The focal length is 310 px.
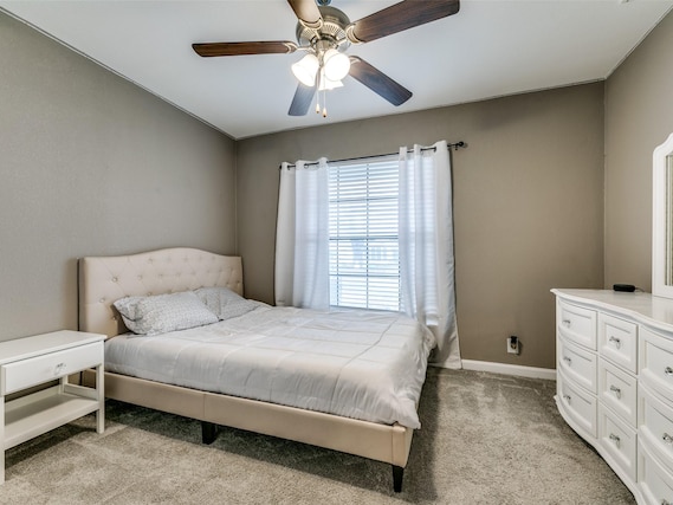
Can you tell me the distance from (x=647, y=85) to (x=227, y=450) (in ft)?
11.6

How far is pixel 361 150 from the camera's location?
11.3 ft

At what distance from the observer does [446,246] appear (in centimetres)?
305

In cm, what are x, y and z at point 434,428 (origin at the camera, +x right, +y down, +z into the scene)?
(64, 115, 205)

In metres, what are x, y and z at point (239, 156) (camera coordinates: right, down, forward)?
(-1.24, -1.22, 3.98)

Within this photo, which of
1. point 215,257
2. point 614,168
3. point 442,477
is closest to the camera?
point 442,477

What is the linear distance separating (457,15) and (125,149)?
2.66 m

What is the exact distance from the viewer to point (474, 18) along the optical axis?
1947 millimetres

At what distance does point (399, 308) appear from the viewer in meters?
3.29

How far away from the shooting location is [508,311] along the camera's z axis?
2956 millimetres

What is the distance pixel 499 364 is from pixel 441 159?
80.2 inches

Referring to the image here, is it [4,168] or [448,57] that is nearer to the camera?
[4,168]

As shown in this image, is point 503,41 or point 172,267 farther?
point 172,267

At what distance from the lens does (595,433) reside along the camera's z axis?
1.73 metres

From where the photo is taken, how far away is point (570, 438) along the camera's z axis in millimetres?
1924

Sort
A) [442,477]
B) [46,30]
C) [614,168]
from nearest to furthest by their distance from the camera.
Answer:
[442,477]
[46,30]
[614,168]

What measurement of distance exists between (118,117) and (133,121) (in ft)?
0.41

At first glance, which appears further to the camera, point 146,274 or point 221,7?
point 146,274

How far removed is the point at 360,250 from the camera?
347 cm

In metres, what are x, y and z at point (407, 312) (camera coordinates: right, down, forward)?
(0.71, 0.61, 3.16)

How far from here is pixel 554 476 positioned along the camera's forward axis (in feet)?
5.27

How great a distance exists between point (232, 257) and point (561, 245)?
11.1 ft

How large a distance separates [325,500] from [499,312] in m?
2.29
